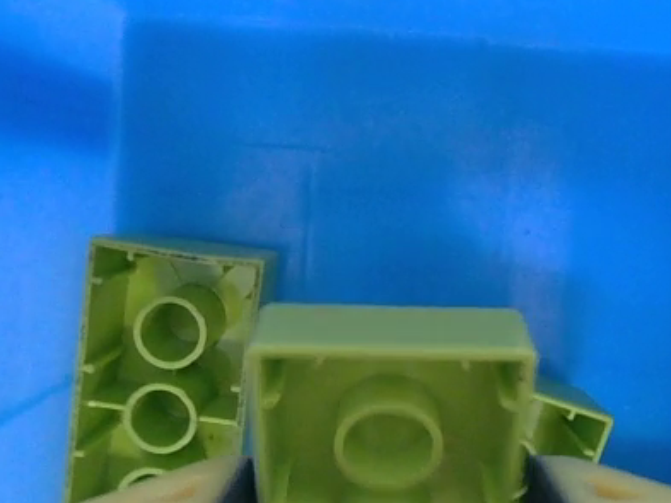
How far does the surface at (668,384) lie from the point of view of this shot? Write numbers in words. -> fourteen centimetres
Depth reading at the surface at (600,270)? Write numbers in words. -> fourteen centimetres
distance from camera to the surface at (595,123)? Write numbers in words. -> fourteen centimetres
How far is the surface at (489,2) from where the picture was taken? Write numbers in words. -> twelve centimetres
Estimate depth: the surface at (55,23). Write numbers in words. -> eleven centimetres
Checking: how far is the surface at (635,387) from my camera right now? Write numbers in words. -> fourteen centimetres
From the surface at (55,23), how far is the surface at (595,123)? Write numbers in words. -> ten centimetres
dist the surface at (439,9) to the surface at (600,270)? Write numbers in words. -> six centimetres
